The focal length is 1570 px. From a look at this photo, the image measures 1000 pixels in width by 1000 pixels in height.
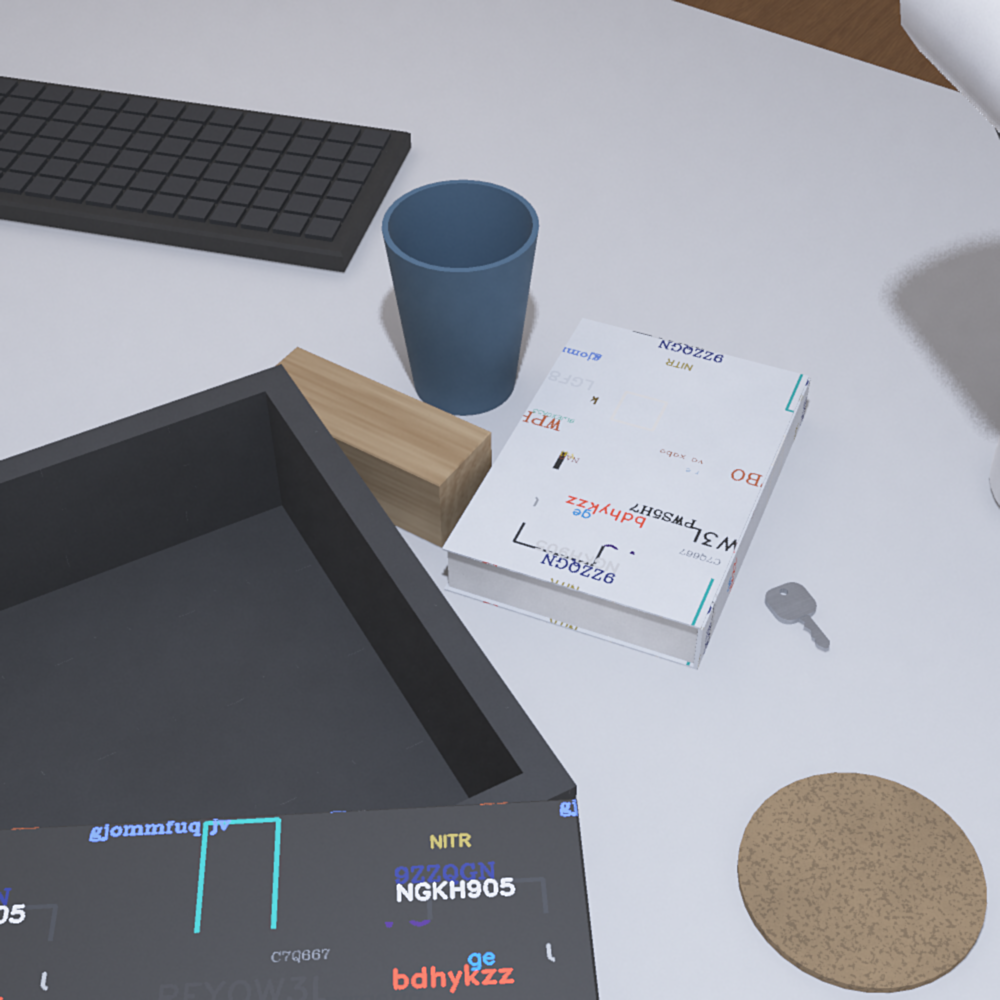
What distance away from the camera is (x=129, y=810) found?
0.627m

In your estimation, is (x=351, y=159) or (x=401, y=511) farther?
(x=351, y=159)

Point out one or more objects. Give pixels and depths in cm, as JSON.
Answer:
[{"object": "book", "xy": [630, 491], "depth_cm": 71.8}, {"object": "coaster", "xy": [861, 882], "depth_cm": 60.2}]

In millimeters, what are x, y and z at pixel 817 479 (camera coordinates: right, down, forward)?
(154, -10, 763)

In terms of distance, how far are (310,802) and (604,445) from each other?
0.728 ft

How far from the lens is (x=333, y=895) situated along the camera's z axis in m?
0.359

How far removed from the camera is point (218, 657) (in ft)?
2.238

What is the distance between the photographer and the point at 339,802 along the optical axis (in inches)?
24.79

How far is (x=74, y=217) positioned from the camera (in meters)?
0.900

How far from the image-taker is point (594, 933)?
59.2 centimetres

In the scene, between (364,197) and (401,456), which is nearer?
(401,456)

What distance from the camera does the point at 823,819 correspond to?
2.040 feet

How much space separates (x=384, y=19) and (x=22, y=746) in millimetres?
623

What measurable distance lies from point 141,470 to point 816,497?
0.316m

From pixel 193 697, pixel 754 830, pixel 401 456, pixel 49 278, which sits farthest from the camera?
pixel 49 278

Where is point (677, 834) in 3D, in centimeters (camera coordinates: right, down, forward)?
(7.0, 13.2, 62.2)

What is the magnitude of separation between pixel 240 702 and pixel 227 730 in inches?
0.59

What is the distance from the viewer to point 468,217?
2.559 ft
